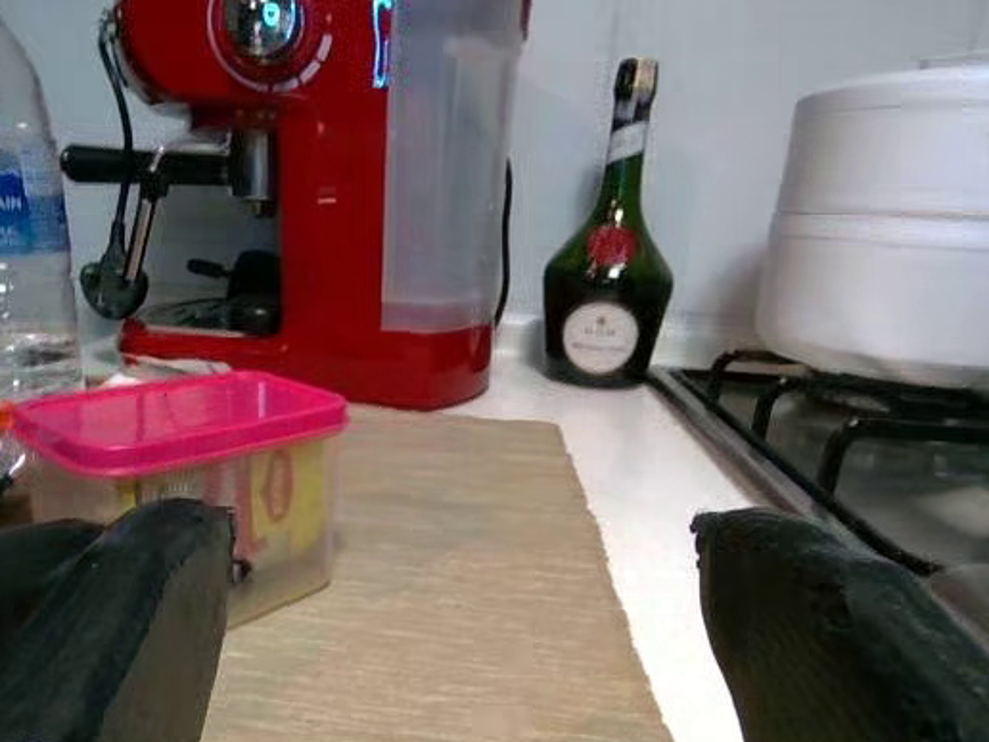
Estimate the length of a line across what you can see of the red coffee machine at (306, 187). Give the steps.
Real size ≈ 24.7 cm
Opposite edges: (130, 170), (500, 207)
Apparent size = √((500 - 130)² + (207 - 170)²) = 372 px
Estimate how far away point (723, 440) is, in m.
0.46
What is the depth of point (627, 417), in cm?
53.3
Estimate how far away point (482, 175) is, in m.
0.50
